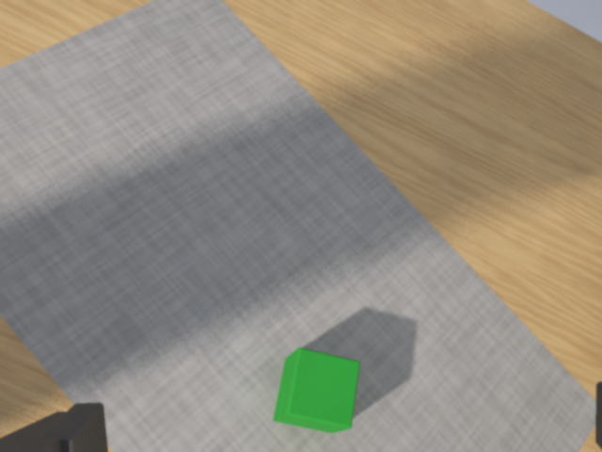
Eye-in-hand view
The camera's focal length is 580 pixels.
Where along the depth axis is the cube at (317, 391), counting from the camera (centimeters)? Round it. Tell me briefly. That's 28 cm.
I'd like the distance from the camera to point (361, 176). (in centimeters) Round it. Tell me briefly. It's roughly 37 cm from the lens.
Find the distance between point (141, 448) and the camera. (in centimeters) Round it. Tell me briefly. The camera is 28 cm from point (141, 448).
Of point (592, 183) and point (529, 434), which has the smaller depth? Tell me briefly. Point (529, 434) sits closer.
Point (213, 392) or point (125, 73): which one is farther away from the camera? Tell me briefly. Point (125, 73) sits farther back.
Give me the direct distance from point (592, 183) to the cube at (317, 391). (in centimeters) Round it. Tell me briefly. 28 cm or so.
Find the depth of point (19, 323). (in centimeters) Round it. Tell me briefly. Depth: 29 cm.
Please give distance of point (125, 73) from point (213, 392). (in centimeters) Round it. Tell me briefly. 20 cm
